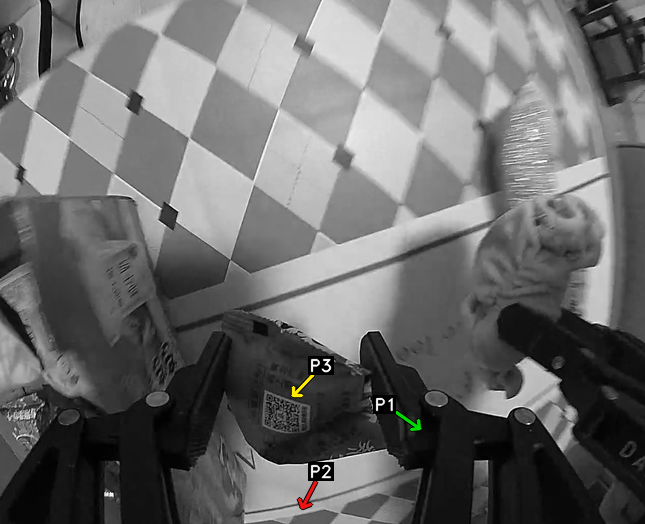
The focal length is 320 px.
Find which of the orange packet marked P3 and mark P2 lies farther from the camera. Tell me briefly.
Looks like mark P2.

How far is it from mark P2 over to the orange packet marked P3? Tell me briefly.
Straight line: 27.7 cm.

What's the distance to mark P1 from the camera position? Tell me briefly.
The depth is 6.9 cm.

